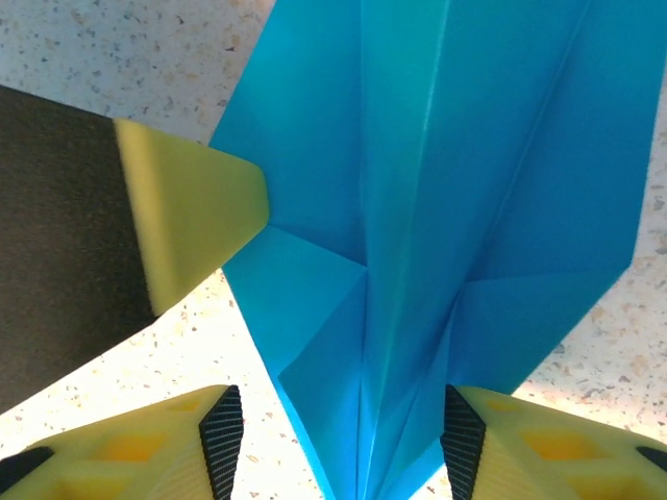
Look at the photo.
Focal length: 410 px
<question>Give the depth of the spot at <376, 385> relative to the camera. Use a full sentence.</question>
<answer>In camera coordinates, the spot at <376, 385> has a depth of 9.5 cm.</answer>
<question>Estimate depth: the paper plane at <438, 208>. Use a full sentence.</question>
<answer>The paper plane at <438, 208> is at a depth of 7.8 cm.</answer>
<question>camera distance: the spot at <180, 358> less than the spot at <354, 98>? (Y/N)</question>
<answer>N.</answer>
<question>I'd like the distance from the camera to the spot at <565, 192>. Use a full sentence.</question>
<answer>The spot at <565, 192> lies at roughly 8.1 cm from the camera.</answer>
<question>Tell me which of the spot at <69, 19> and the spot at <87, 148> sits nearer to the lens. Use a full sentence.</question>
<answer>Of the spot at <69, 19> and the spot at <87, 148>, the lower depth value goes to the spot at <87, 148>.</answer>
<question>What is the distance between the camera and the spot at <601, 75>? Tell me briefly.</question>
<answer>The spot at <601, 75> sits 7.6 cm from the camera.</answer>
